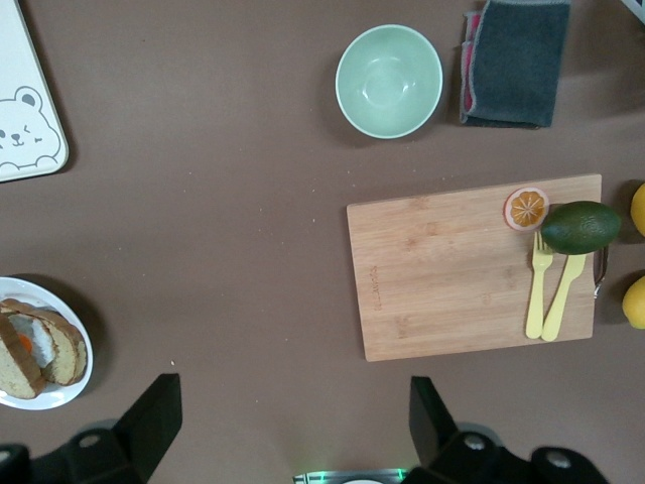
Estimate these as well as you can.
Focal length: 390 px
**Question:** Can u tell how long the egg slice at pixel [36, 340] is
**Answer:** About 8.2 cm, I think.

